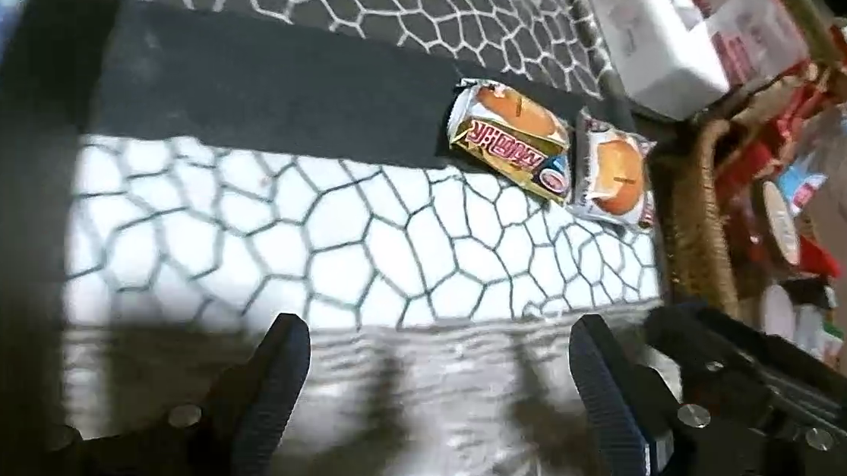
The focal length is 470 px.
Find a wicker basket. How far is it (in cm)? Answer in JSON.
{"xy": [698, 204], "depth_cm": 34.7}
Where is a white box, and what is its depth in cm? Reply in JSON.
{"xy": [658, 30], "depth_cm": 38.7}
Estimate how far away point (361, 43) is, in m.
0.298
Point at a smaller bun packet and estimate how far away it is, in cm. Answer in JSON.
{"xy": [614, 181], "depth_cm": 33.8}
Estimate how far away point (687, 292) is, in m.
0.355
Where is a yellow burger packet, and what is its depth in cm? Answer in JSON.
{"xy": [508, 141], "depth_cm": 28.8}
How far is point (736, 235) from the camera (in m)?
0.382
